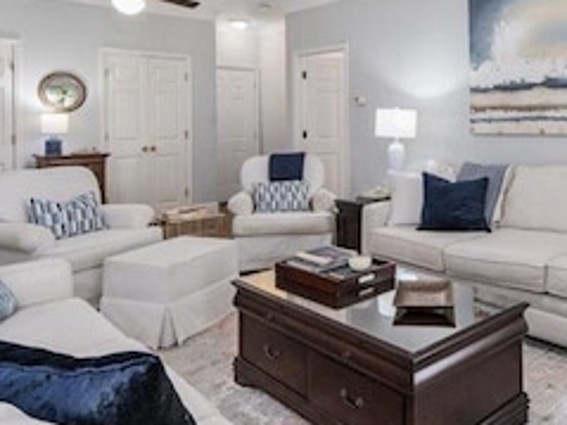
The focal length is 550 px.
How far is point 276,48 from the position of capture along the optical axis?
25.2ft

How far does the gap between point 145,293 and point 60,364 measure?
7.39 feet

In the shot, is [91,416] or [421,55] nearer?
[91,416]

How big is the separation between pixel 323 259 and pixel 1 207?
2.69m

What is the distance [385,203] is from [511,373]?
7.19 feet

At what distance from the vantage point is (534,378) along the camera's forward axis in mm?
2572

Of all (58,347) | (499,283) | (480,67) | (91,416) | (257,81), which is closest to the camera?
(91,416)

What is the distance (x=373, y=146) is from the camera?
17.4 ft

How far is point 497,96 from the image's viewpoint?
3922mm

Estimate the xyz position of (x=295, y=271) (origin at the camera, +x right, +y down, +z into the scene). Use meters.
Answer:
(0.09, 0.23, 2.52)

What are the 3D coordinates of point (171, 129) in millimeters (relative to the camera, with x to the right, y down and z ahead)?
(-1211, -1042, 6824)

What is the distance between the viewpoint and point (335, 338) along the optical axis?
84.1 inches

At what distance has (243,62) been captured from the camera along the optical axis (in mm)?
7756

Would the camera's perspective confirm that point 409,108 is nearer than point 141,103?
Yes

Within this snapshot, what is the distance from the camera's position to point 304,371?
2353 mm

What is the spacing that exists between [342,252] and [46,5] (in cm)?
472

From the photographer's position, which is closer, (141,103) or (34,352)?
(34,352)

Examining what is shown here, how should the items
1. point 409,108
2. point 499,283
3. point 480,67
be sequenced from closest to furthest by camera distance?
point 499,283 < point 480,67 < point 409,108

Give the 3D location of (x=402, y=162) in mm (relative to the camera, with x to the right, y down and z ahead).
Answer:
(1065, -453, 4698)

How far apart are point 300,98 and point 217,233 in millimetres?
1729

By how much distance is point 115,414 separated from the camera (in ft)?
3.03

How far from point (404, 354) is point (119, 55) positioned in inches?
215

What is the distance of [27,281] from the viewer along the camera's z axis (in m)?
2.70
